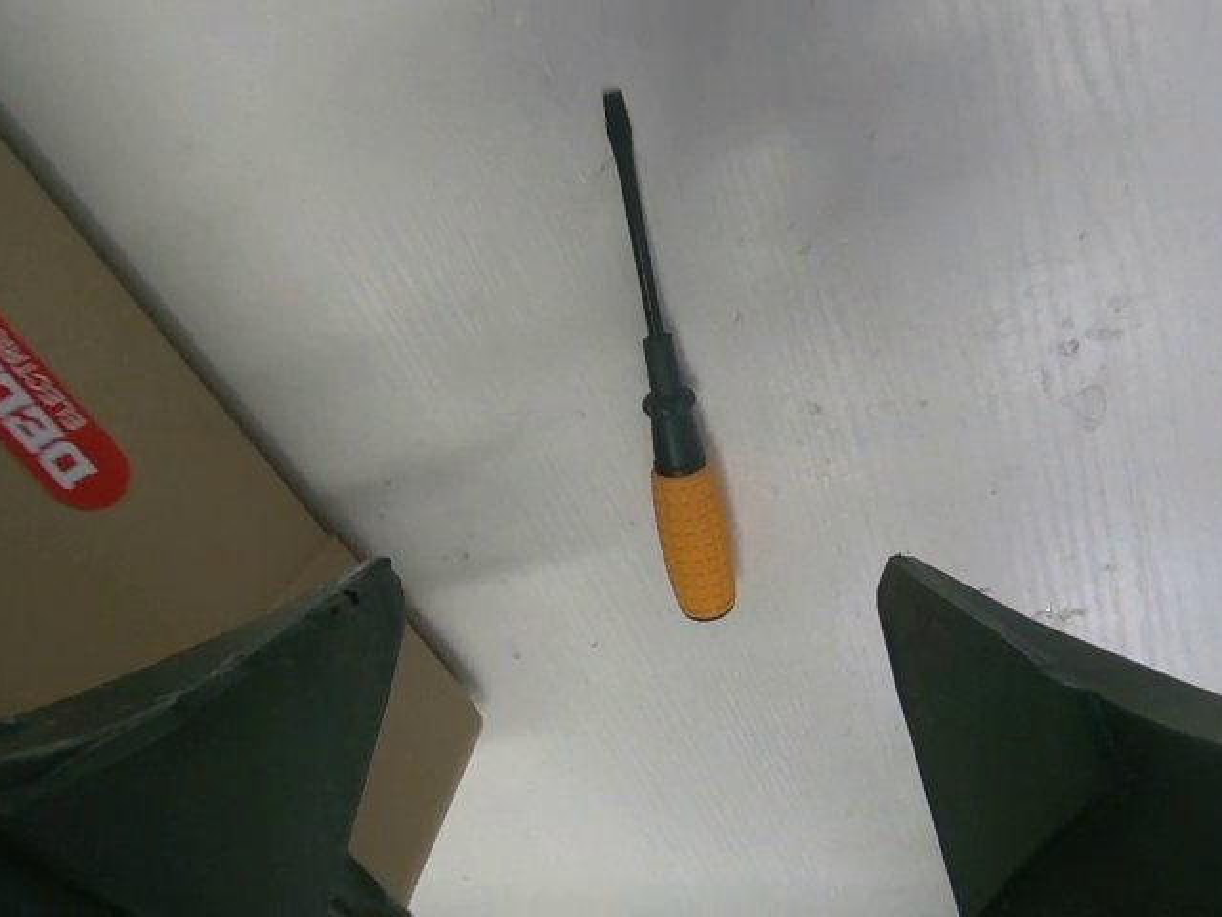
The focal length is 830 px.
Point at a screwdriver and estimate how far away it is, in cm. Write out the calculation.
Location: (692, 511)
Opposite edges: (606, 93), (711, 619)
Size in the image = sqrt((711 - 606)^2 + (619 - 93)^2) = 536 px
Real size ≈ 15.8 cm
Distance from the camera = focal length * real size / size in the image = 830 * 15.8 / 536 = 24.5 cm
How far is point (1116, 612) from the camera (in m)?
0.257
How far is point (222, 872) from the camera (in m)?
0.085
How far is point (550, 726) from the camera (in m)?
0.350
